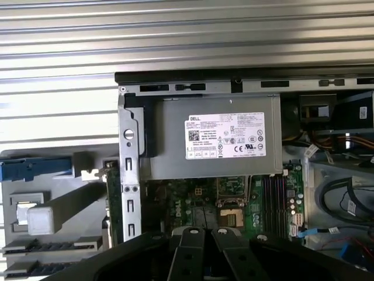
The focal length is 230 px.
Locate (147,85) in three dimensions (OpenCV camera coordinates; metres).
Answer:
(-0.036, -0.053, 0.212)

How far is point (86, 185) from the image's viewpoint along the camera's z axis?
0.353 m

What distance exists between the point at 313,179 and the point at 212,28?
0.297 meters

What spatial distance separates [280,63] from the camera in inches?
14.85

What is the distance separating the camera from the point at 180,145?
0.732 feet

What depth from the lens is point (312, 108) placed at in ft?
0.756

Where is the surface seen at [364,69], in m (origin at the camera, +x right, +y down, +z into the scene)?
(0.168, -0.070, 0.216)

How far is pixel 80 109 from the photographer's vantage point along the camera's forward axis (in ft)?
1.235

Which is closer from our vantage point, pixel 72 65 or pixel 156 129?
pixel 156 129

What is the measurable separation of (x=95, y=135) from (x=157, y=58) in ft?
0.533

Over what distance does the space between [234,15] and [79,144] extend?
1.081ft

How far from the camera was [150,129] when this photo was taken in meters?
0.214

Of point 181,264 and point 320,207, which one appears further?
point 320,207

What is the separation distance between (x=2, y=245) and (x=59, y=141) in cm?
19.8

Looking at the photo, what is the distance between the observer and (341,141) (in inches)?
13.96

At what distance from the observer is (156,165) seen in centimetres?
22.3

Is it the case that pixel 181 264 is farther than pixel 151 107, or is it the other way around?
pixel 151 107

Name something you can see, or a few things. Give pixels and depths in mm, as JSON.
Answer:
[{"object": "ram", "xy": [275, 202], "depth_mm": 365}]
